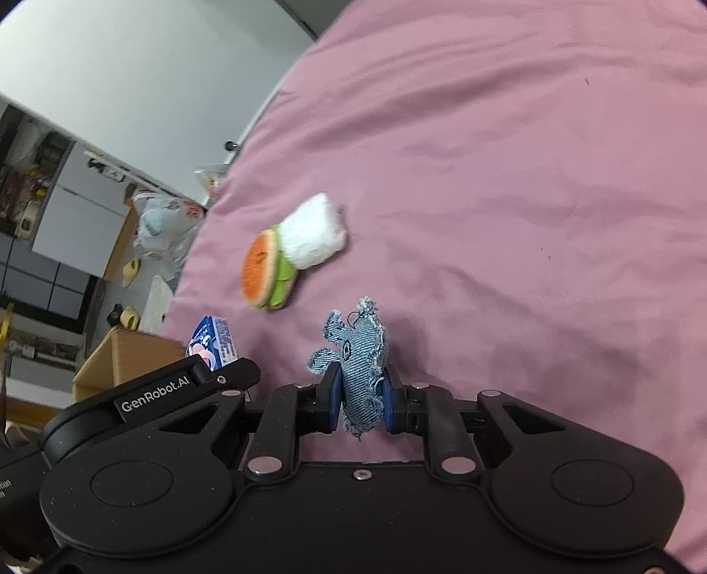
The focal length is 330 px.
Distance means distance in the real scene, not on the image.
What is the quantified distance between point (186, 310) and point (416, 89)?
0.31 meters

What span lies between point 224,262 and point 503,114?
27.7 cm

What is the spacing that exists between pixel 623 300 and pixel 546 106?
0.438 feet

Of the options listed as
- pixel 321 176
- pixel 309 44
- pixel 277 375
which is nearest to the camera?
pixel 277 375

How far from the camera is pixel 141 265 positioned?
153.3cm

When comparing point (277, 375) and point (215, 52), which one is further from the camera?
point (215, 52)

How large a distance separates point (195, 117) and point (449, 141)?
117.3 cm

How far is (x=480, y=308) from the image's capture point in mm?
165

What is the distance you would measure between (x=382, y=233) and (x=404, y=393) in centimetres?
13.2

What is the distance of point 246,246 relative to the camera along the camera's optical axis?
0.29 m

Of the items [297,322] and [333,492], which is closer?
[333,492]

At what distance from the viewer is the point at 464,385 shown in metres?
0.16

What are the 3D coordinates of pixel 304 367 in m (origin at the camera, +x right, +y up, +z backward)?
(-0.041, -0.053, -0.222)

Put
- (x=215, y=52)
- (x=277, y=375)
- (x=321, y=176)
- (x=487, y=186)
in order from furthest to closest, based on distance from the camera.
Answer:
(x=215, y=52) > (x=321, y=176) > (x=277, y=375) > (x=487, y=186)

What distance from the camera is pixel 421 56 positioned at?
23.5cm

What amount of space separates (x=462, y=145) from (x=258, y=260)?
165mm

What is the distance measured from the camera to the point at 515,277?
158 millimetres

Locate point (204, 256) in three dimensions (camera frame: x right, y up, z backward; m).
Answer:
(-0.174, 0.038, -0.331)

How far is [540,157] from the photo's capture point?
0.539 feet

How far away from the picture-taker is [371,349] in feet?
0.44

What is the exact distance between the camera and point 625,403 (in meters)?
0.11

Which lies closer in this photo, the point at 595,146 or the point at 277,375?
the point at 595,146

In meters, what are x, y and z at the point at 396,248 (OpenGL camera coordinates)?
(0.021, 0.027, -0.206)
